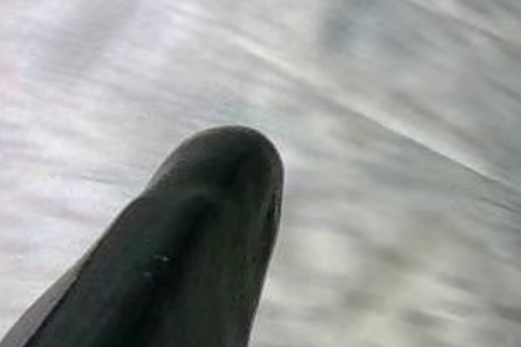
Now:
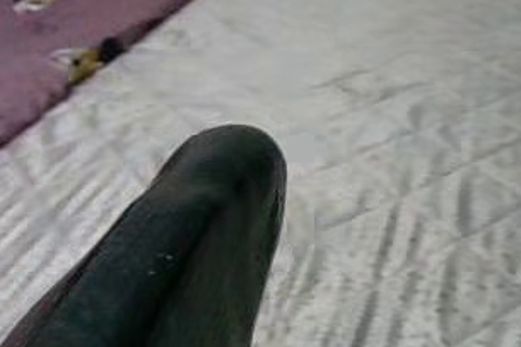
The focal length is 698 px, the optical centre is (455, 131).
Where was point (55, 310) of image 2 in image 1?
on the gripper
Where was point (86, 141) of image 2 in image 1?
out of view
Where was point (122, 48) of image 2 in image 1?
out of view
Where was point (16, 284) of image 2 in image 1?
out of view
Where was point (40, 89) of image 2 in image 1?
out of view
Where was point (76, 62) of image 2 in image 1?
out of view
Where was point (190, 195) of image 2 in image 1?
on the gripper
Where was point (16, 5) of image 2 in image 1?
out of view
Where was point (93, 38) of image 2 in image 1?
out of view
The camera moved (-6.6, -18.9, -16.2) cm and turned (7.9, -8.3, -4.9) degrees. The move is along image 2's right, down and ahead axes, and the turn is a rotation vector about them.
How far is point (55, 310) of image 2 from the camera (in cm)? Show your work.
Same point in image 1: it moves with the camera, so can't triangulate
Estimated depth ≈ 6.3 cm
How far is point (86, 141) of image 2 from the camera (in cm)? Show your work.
Same point in image 1: out of view, so can't triangulate
Estimated depth ≈ 85.6 cm
